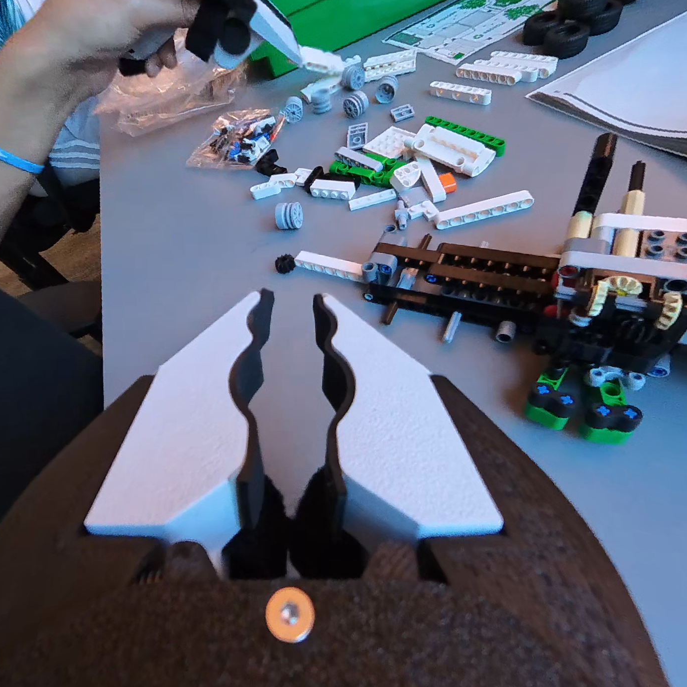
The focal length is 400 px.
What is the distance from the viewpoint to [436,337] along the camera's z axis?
21.3 cm

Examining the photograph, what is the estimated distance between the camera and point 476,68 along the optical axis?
0.34 meters

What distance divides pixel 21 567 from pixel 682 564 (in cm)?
18.6

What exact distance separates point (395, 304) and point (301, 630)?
0.18 metres

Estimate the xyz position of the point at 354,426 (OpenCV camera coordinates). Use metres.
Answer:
(0.002, 0.017, 0.082)

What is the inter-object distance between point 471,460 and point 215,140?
1.312 feet

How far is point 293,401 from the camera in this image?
0.675 feet

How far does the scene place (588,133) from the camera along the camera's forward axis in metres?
0.28

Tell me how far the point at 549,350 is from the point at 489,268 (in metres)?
0.05

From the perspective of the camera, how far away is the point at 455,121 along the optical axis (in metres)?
0.32

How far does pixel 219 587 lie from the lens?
5.1 centimetres

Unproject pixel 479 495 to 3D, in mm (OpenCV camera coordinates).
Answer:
(22, 25, 71)

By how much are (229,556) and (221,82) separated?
1.573ft

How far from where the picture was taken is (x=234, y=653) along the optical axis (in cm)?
4.6

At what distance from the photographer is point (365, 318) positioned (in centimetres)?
22.8

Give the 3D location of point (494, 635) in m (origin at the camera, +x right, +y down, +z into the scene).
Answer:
(0.017, 0.035, 0.051)

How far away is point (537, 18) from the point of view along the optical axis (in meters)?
0.36

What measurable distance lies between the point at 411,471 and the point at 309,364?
147mm
